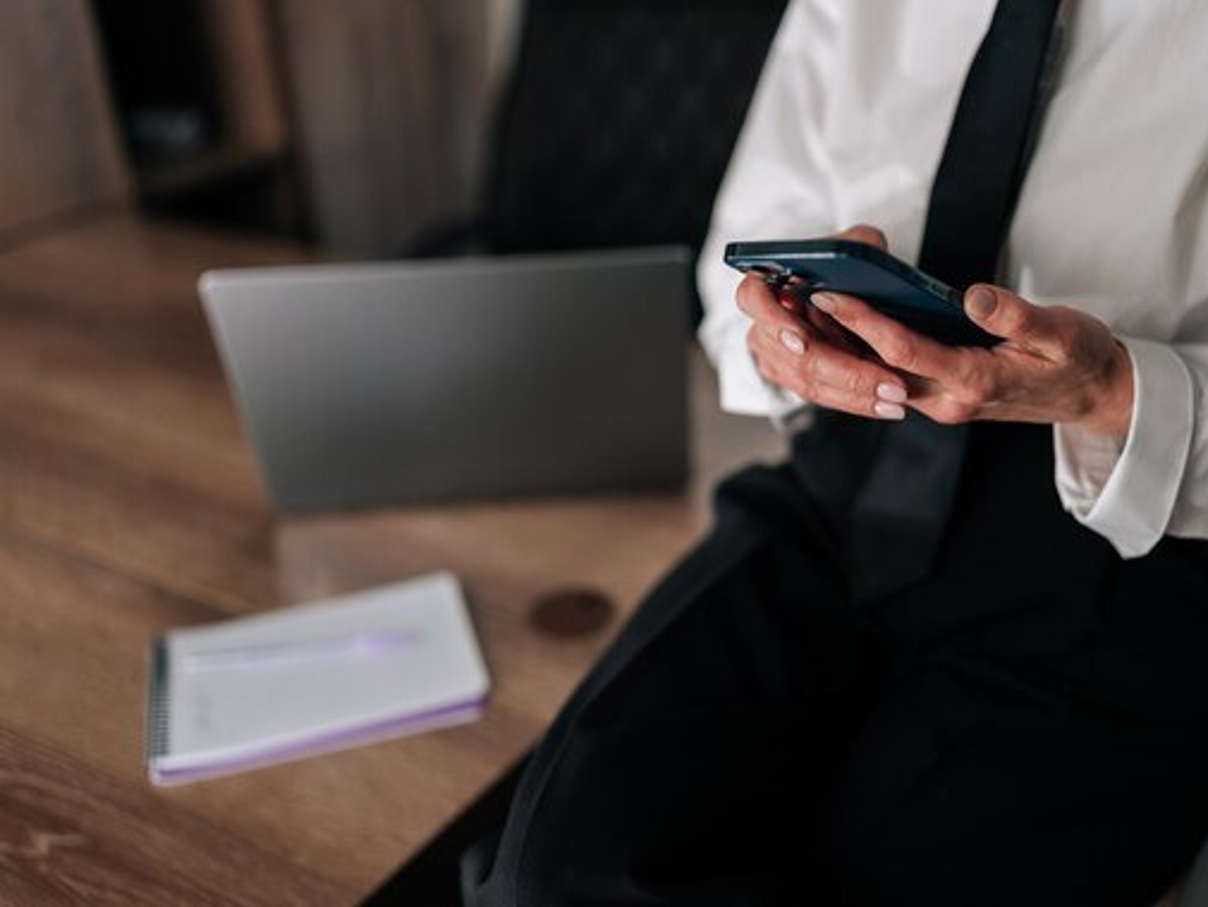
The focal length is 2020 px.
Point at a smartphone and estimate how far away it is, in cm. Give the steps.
Pixel: (862, 283)
Endpoints: (730, 242), (1001, 341)
Apparent span = sqrt((1001 - 730)^2 + (341 - 242)^2) = 289 px
Real span: about 13.9 cm
Distance = focal length * real span / apparent span = 2020 * 13.9 / 289 = 97.2 cm
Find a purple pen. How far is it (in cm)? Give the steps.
Pixel: (304, 649)
Endpoints: (182, 661), (419, 637)
Apparent span = sqrt((419 - 182)^2 + (661 - 637)^2) = 238 px
Real span: about 14.5 cm
Distance = focal length * real span / apparent span = 2020 * 14.5 / 238 = 123.1 cm
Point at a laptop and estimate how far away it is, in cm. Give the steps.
Pixel: (458, 374)
Endpoints: (228, 374), (682, 374)
Apparent span = 682 - 228 = 454 px
Real span: about 29.6 cm
Distance = focal length * real span / apparent span = 2020 * 29.6 / 454 = 131.7 cm
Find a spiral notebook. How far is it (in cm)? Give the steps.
Pixel: (312, 680)
Endpoints: (147, 721), (477, 640)
Apparent span = sqrt((477 - 147)^2 + (721 - 640)^2) = 340 px
Real span: about 20.3 cm
Distance = focal length * real span / apparent span = 2020 * 20.3 / 340 = 120.6 cm
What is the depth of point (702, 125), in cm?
172.1
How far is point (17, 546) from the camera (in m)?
1.32
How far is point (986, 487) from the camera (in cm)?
115.3
